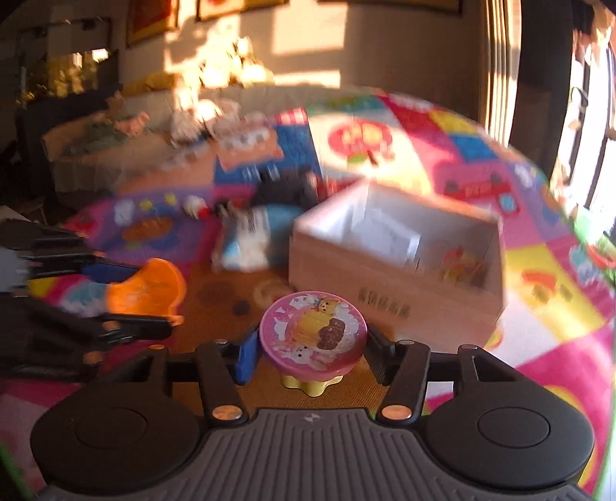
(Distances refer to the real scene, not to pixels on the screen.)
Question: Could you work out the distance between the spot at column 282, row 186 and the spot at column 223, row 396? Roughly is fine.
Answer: 32 cm

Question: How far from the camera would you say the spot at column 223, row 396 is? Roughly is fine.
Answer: 6 cm

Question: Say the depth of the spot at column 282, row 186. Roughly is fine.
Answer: 36 cm

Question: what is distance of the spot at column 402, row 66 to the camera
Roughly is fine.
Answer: 113 cm

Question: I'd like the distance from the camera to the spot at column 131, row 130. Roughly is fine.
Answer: 138 cm

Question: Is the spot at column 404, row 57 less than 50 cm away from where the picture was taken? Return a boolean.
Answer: false

